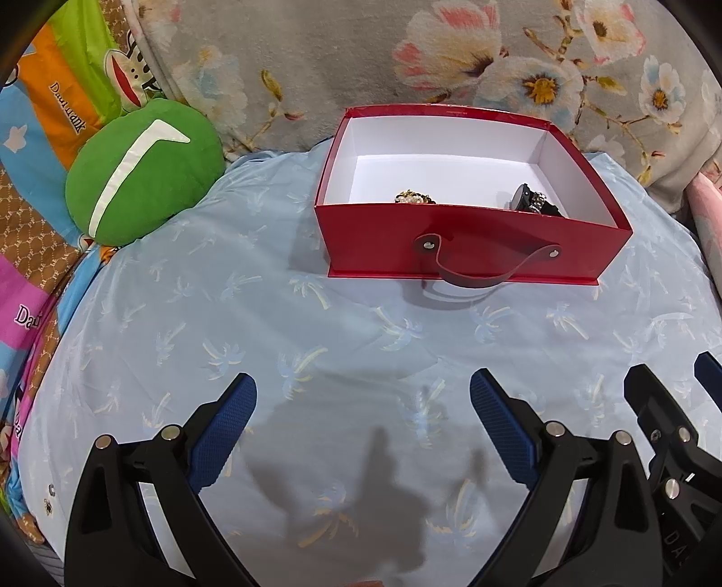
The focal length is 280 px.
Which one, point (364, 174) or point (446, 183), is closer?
point (446, 183)

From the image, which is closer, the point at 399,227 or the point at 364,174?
the point at 399,227

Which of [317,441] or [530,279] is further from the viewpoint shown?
[530,279]

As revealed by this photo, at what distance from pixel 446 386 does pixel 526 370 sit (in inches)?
2.94

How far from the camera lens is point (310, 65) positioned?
344mm

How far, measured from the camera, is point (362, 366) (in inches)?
8.63

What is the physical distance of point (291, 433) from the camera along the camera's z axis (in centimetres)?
18.6

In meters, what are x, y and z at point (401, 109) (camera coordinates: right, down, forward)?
(0.060, -0.268, 0.341)

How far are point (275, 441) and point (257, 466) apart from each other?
1.01 inches

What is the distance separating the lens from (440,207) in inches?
7.99

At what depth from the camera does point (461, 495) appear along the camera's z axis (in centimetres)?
14.5

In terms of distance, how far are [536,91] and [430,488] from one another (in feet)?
1.866

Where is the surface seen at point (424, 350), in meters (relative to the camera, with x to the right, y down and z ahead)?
(0.053, 0.048, 0.225)

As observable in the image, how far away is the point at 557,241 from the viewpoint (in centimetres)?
21.0

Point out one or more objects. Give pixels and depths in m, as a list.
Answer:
- pale blue palm-print bedsheet (270, 316): 0.260 m
- open red cardboard box (469, 253): 0.242 m
- black watch (532, 203): 0.290 m

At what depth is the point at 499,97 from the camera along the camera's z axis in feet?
1.155

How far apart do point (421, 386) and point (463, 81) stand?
0.464 m

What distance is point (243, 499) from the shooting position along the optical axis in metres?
0.150
